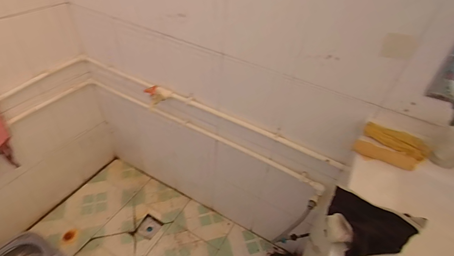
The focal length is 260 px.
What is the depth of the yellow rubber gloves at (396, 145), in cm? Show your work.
Edge pixels: (363, 132), (429, 154)
Physical size ≈ 17.2 cm
Size in the image = √((429 - 363)² + (154 - 132)²) = 70 px
Depth = focal length × physical size / size in the image = 260 × 17.2 / 70 = 63.9 cm
